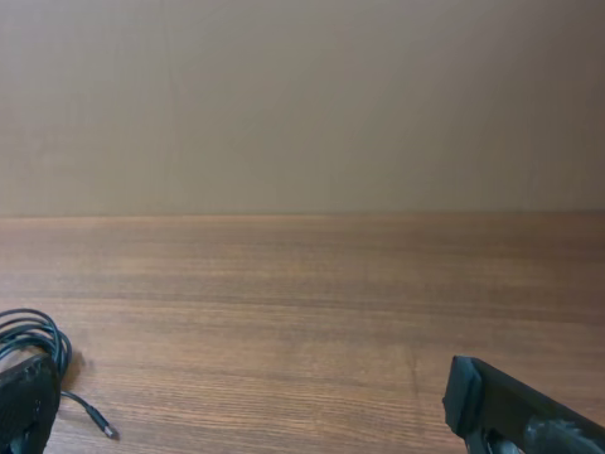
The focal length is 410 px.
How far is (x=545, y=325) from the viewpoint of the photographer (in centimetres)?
38.9

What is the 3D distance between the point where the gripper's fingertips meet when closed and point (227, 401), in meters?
0.246

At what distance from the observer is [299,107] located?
0.558 m

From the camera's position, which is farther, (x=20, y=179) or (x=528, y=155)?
(x=20, y=179)

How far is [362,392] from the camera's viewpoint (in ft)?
1.057

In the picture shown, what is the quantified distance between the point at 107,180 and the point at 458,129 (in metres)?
0.522

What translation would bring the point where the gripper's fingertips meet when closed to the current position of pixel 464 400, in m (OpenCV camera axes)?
(0.046, 0.004, 0.000)

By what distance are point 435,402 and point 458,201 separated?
36.2 cm

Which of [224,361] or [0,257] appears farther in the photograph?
[0,257]

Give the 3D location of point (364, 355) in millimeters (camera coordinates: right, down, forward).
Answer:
(52, 110, 359)

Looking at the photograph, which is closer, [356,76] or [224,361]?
[224,361]

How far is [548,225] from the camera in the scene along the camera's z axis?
1.873 ft

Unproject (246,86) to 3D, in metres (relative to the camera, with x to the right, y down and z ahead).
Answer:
(-0.077, -0.190, 0.547)

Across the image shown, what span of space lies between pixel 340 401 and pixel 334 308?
115 mm

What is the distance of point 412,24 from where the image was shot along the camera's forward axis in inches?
19.87

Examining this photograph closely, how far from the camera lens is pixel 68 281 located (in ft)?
1.549

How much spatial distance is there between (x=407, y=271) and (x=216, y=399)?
0.260 m

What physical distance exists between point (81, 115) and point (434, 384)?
576 millimetres

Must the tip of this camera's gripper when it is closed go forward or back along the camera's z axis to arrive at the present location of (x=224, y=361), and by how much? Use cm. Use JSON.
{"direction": "forward", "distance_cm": 25.9}

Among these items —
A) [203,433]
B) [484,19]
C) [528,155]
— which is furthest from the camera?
[528,155]

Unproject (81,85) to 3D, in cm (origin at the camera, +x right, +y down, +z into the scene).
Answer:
(-32.0, -20.5, 55.7)

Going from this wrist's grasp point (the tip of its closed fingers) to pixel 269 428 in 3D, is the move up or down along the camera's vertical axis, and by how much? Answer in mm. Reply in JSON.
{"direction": "down", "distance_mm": 110}

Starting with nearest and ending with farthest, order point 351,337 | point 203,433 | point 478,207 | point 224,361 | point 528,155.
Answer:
1. point 203,433
2. point 224,361
3. point 351,337
4. point 528,155
5. point 478,207

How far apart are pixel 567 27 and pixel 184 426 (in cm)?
58.0

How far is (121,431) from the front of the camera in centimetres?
28.8

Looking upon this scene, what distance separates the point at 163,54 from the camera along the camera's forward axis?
0.533m

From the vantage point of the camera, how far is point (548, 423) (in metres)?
0.070
